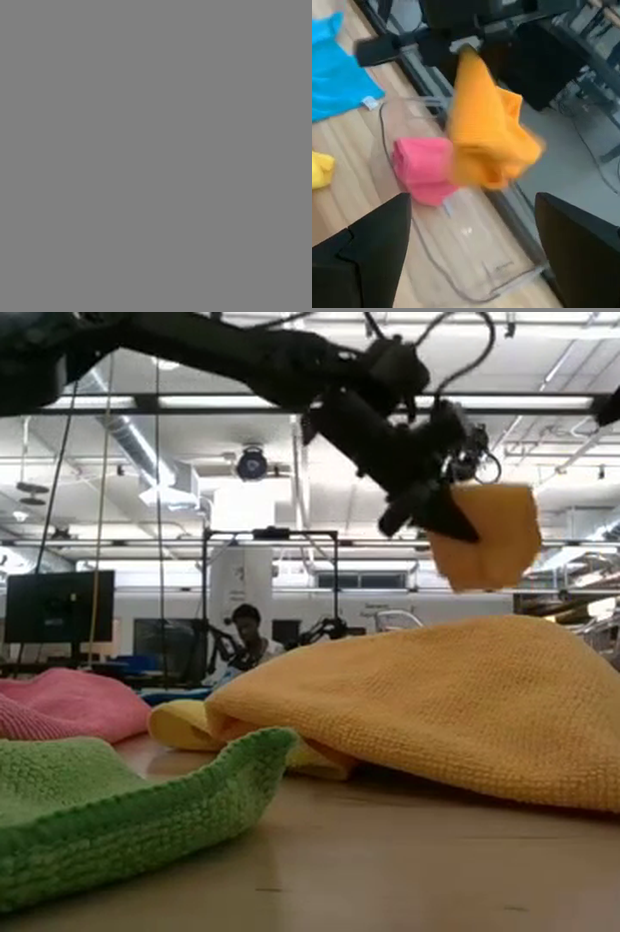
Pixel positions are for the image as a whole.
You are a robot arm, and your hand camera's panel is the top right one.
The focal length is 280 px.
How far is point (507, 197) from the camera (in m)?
0.482
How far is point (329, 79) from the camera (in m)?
0.459
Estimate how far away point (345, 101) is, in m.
0.454
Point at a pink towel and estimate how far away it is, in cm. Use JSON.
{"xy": [423, 171], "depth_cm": 37.6}
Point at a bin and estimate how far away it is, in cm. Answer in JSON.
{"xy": [475, 257], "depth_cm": 40.6}
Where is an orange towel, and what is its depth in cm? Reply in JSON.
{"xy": [487, 128], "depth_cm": 20.7}
